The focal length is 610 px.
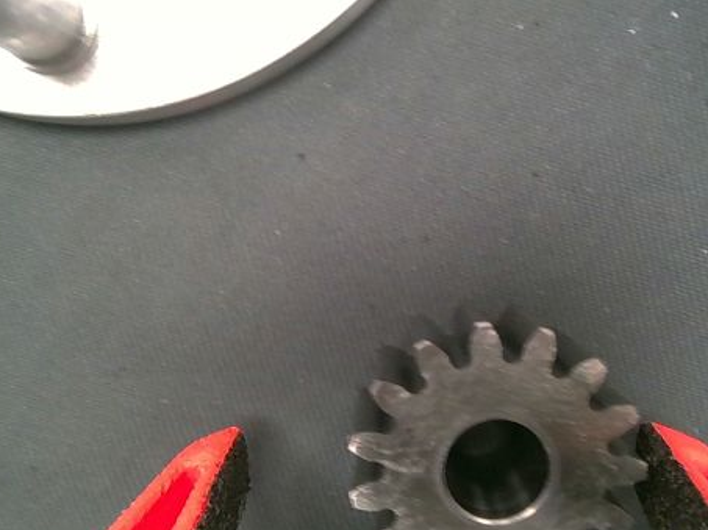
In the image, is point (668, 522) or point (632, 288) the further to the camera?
point (632, 288)

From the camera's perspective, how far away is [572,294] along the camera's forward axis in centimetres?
10.3

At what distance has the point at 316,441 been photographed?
0.107 m

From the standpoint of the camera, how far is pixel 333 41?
0.337 ft

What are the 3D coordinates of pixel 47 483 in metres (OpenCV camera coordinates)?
(-0.057, 0.041, 0.112)

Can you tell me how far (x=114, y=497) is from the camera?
111 mm

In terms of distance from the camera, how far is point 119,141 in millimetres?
106

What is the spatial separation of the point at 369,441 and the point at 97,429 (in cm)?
5.6

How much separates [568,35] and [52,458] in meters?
0.118

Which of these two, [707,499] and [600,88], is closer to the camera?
[707,499]

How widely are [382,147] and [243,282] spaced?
0.033 meters

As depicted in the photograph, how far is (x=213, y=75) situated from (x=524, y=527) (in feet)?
0.275

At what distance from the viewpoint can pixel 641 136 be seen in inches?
3.98

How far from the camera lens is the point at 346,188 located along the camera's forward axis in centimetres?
10.5

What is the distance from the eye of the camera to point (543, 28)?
0.101 m

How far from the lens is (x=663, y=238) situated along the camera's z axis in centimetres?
10.2

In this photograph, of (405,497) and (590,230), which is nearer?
(405,497)

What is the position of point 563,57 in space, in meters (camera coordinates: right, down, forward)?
(0.035, -0.035, 0.101)

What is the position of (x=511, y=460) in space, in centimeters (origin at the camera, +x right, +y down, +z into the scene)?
(2.4, 2.9, 8.7)

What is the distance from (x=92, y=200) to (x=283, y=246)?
3.4 cm

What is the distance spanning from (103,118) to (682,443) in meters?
0.102
